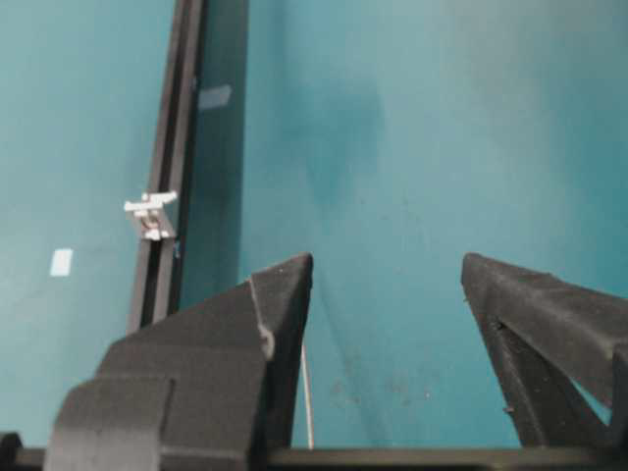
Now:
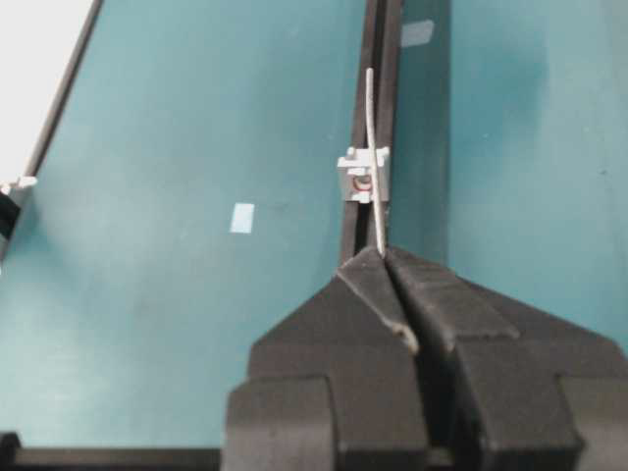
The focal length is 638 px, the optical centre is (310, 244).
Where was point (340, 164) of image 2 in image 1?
[126, 207]
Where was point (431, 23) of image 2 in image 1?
[228, 87]
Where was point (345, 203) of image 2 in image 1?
[141, 241]
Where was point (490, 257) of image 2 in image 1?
hidden
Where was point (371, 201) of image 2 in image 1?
[162, 238]
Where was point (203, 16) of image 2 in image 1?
[28, 88]
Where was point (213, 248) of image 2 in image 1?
[34, 291]
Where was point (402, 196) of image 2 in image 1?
[198, 236]
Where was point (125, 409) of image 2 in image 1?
out of view
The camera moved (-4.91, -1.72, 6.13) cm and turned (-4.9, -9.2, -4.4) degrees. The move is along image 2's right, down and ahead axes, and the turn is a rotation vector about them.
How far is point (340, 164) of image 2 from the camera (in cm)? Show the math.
In image 1: (126, 207)
Lens distortion: small
Corrected for the turn = (126, 207) rotated by (4.9, 9.2, 4.4) degrees = (237, 144)
Shift in x = 237 - 340 = -103 px
Pixels from centre = 237 - 310 = -73 px
Depth = (focal length × move right - pixels from centre × move ahead) / shift = (638 × (-4.91) - (-73) × 6.13) / (-103) = (-3132.58 - (-447.49)) / (-103) = -2685.09 / (-103) = 26.1 cm
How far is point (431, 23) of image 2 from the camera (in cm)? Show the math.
In image 1: (228, 87)
Lens distortion: small
Corrected for the turn = (228, 87) rotated by (4.9, 9.2, 4.4) degrees = (345, 27)
Shift in x = 345 - 431 = -86 px
Pixels from centre = 345 - 310 = 35 px
Depth = (focal length × move right - pixels from centre × move ahead) / shift = (638 × (-4.91) - 35 × 6.13) / (-86) = (-3132.58 - 214.55) / (-86) = -3347.13 / (-86) = 38.9 cm
